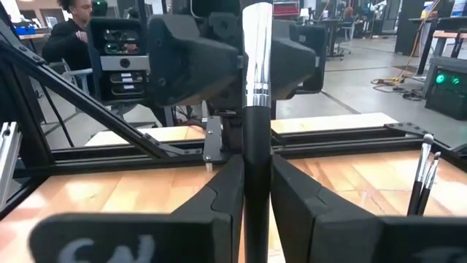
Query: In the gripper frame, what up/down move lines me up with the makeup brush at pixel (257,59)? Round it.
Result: up 5 cm
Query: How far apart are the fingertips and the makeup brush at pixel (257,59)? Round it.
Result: ~5 cm
